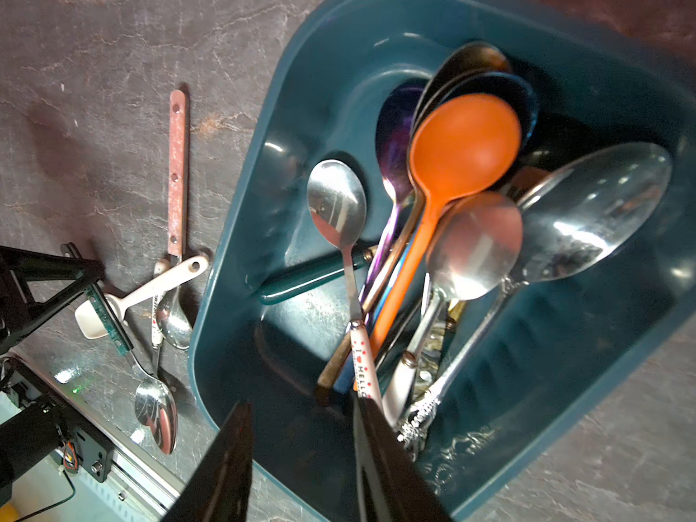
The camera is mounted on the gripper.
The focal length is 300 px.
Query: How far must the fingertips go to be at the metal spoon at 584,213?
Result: ~12.7 cm
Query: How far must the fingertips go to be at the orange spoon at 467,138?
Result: ~11.7 cm
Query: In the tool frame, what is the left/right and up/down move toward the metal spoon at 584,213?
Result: 10.8 cm right; 4.5 cm up
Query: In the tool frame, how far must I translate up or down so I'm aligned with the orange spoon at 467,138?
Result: 6.8 cm up
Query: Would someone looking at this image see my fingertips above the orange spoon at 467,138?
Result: no
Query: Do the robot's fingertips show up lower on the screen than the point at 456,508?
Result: no
